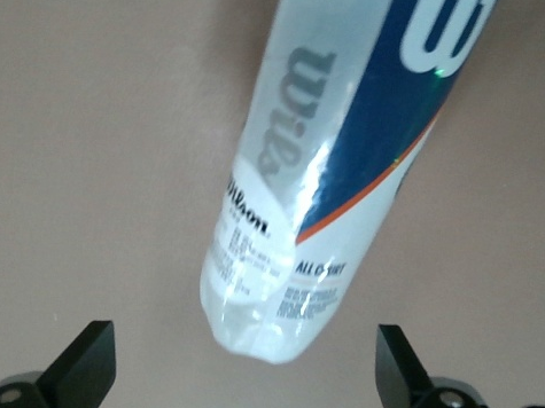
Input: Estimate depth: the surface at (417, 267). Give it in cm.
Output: about 27.1 cm
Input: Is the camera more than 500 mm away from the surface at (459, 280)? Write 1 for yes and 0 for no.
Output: 0
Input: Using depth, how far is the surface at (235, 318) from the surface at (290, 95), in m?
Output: about 0.112 m
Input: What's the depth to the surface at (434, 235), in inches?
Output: about 10.2 in
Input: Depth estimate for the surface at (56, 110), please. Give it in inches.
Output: about 9.7 in
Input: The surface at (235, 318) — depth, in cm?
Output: about 21.5 cm
